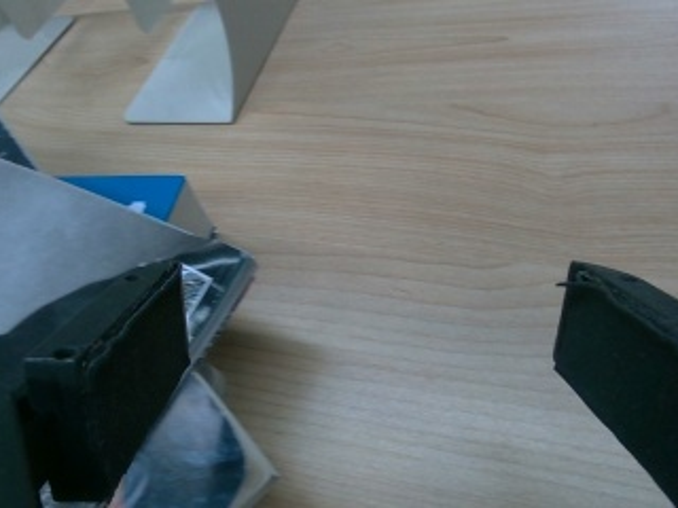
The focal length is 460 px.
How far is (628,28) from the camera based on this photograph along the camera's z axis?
0.815ft

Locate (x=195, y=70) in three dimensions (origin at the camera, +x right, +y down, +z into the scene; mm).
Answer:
(-97, -124, 308)

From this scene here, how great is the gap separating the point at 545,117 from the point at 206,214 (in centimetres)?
17.1

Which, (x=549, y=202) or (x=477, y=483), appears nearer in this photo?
(x=477, y=483)

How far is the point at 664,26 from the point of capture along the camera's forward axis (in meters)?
0.244

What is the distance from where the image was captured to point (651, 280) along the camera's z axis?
0.173 metres

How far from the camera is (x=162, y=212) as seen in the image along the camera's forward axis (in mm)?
183

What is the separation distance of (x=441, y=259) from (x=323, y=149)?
9.2cm

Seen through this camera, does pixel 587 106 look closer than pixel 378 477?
No

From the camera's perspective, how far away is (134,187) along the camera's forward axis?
0.192m

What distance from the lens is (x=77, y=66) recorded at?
0.349 meters

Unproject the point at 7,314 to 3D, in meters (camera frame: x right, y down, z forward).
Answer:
(-0.109, 0.020, 0.148)

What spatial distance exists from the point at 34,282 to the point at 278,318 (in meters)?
0.090

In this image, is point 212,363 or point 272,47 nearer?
point 212,363

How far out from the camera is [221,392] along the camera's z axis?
17.9 centimetres

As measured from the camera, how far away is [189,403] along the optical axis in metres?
0.127

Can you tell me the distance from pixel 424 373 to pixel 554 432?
46 mm
